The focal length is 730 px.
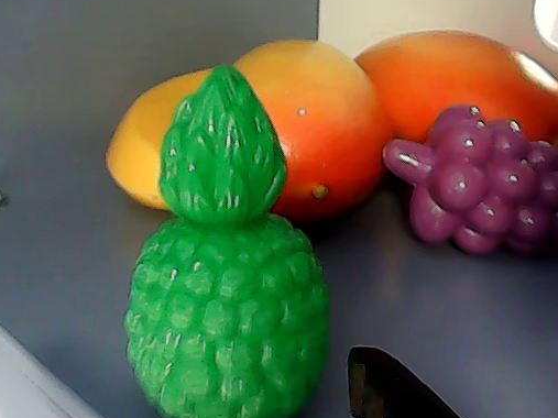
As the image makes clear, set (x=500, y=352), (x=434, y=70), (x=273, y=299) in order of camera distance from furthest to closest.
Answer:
(x=434, y=70), (x=500, y=352), (x=273, y=299)

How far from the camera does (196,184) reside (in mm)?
128

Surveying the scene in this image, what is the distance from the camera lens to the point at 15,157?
0.274m

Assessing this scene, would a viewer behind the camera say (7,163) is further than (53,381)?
Yes

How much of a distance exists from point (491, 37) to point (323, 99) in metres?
0.116

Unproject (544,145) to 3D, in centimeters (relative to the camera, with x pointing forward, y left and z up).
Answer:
(21.3, -8.0, 1.9)

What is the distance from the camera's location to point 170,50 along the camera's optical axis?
0.308 meters

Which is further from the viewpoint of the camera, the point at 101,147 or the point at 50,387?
the point at 101,147

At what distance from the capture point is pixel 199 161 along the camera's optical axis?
128 millimetres

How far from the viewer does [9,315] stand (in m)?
0.194

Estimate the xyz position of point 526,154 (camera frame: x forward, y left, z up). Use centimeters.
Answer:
(20.9, -7.3, 1.6)

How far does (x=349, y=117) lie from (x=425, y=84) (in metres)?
0.044

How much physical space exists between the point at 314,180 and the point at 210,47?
13.3 centimetres

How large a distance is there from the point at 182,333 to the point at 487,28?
0.225m

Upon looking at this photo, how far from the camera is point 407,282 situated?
0.680 ft

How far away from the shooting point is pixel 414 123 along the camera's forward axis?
251 mm

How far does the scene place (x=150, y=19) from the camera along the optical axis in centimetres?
29.7

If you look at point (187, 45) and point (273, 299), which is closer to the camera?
point (273, 299)

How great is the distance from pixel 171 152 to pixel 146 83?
0.182 metres

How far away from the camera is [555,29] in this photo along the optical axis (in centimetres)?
27.6

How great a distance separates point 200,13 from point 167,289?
0.211 meters

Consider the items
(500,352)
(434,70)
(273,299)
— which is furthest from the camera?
(434,70)

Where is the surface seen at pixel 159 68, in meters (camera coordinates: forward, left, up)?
(0.307, 0.051, 0.060)
